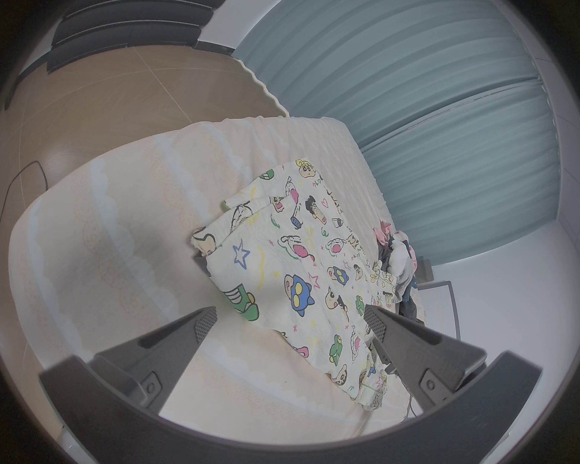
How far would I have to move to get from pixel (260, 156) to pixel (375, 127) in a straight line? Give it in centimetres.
137.5

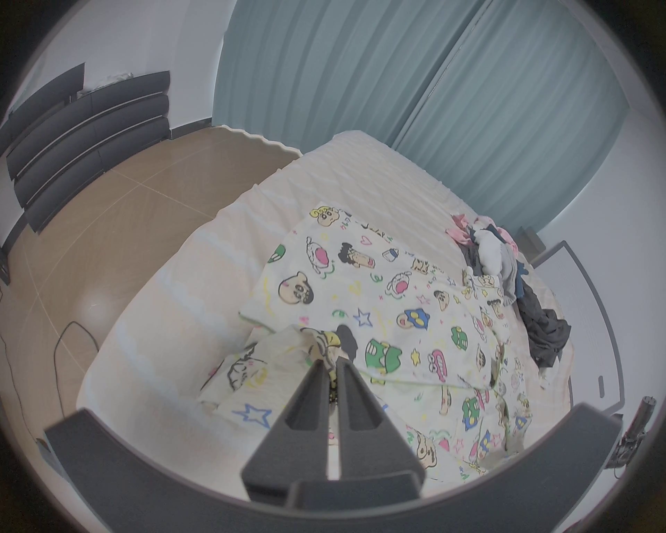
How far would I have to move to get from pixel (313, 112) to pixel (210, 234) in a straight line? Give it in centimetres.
145.4

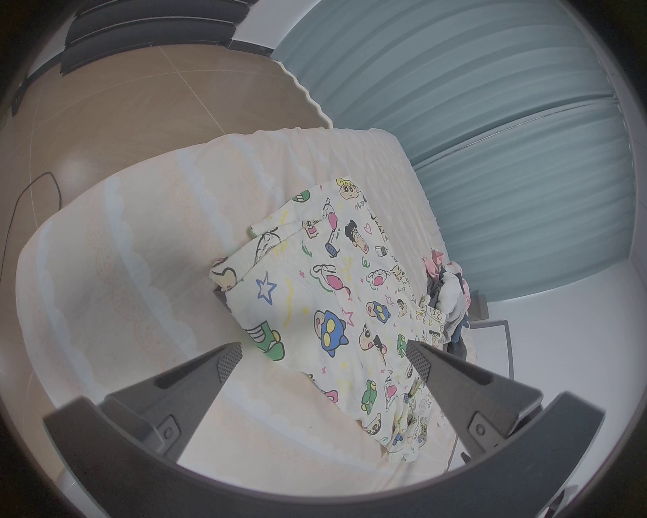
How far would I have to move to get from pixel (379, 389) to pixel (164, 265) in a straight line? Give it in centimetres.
29.6

